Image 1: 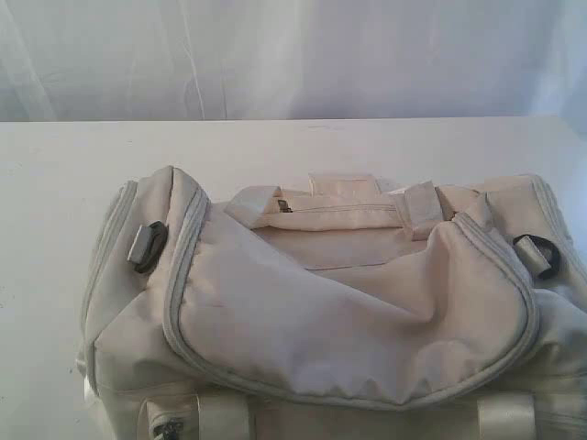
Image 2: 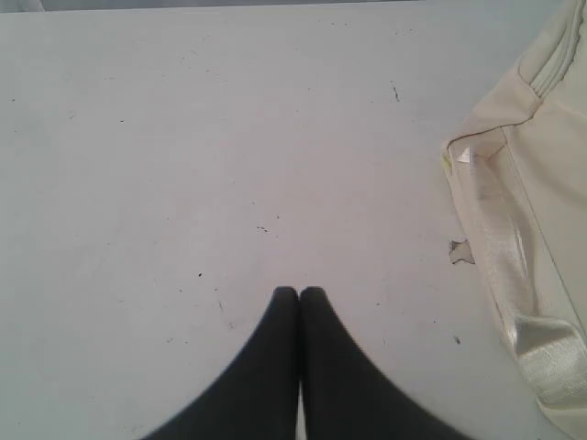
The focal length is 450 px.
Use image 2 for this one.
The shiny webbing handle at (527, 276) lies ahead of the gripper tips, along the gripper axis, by 4.5 inches.
